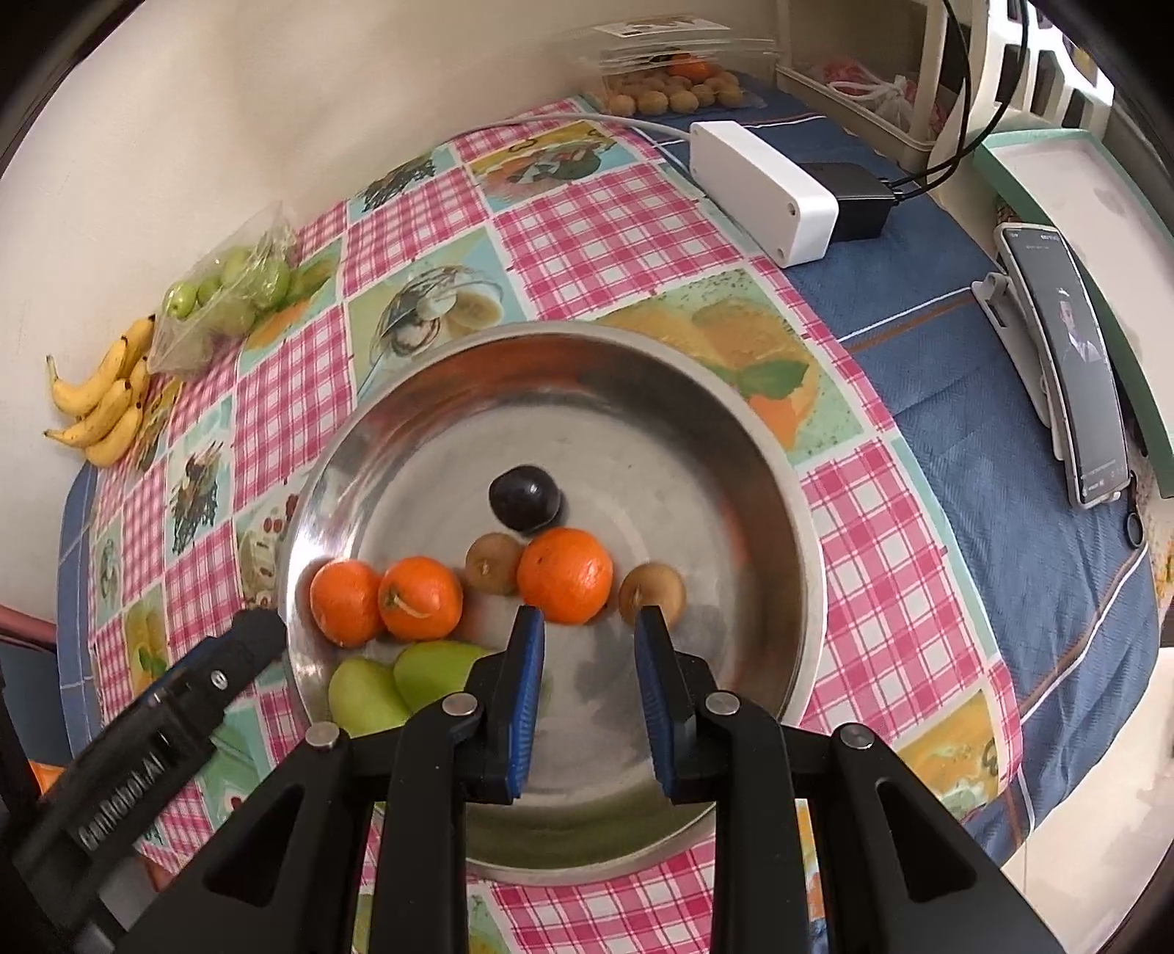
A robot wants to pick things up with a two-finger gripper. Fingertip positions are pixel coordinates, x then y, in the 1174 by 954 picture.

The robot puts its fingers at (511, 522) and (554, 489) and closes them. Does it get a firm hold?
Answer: No

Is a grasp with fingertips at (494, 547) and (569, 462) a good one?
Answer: Yes

